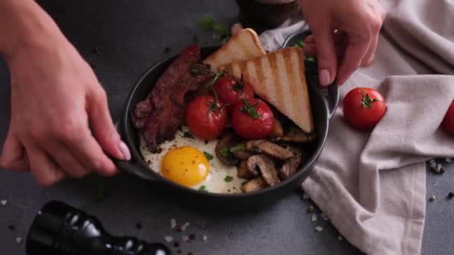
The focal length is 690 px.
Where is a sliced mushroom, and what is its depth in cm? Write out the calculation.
Pixel: (268, 149)
Edge pixels: (246, 143), (291, 155)
Size in the image = sqrt((291 - 246)^2 + (155 - 143)^2) = 47 px
Physical size ≈ 4.5 cm
Distance from the camera = focal length * physical size / size in the image = 690 * 4.5 / 47 = 66.1 cm
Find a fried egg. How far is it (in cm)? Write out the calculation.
Pixel: (193, 164)
Edge pixels: (140, 143), (241, 183)
Size in the image = sqrt((241 - 140)^2 + (183 - 143)^2) = 109 px
Physical size ≈ 10.3 cm
Distance from the camera = focal length * physical size / size in the image = 690 * 10.3 / 109 = 65.2 cm
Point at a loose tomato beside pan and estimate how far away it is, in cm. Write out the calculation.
Pixel: (364, 107)
Edge pixels: (343, 110), (385, 104)
Size in the image = sqrt((385 - 343)^2 + (110 - 104)^2) = 42 px
Physical size ≈ 4.5 cm
Distance from the camera = focal length * physical size / size in the image = 690 * 4.5 / 42 = 73.9 cm
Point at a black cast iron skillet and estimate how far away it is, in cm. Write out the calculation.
Pixel: (226, 200)
Edge pixels: (116, 162), (326, 134)
Size in the image = sqrt((326 - 116)^2 + (162 - 134)^2) = 212 px
Physical size ≈ 19.3 cm
Distance from the camera = focal length * physical size / size in the image = 690 * 19.3 / 212 = 62.8 cm
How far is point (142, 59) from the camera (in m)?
0.833
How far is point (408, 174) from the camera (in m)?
0.718
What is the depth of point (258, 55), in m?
0.717
